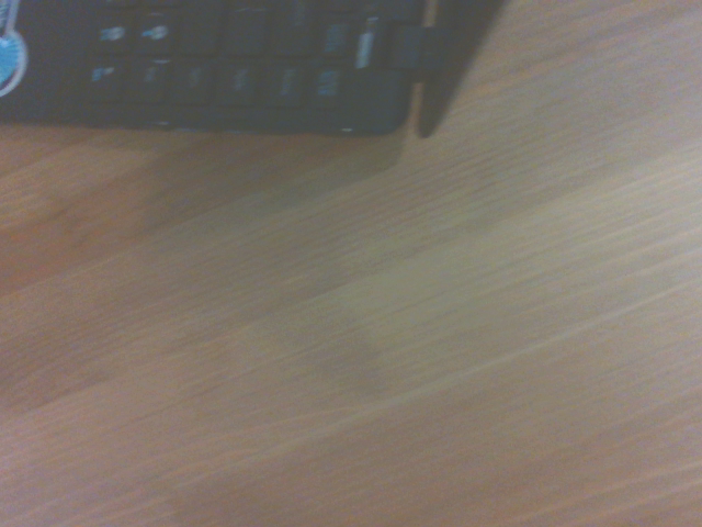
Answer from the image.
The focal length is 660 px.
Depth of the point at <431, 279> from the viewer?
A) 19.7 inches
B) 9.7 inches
B) 9.7 inches
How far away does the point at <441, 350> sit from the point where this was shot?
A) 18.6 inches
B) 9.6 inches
B) 9.6 inches
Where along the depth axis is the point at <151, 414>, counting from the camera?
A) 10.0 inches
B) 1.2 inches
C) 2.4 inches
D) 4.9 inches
A) 10.0 inches
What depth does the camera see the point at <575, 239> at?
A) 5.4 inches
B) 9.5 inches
B) 9.5 inches
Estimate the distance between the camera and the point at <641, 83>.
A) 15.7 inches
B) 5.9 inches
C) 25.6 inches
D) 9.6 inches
D) 9.6 inches
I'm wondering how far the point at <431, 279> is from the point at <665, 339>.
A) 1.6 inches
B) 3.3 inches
B) 3.3 inches
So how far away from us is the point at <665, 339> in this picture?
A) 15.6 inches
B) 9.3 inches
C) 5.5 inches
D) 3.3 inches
B) 9.3 inches
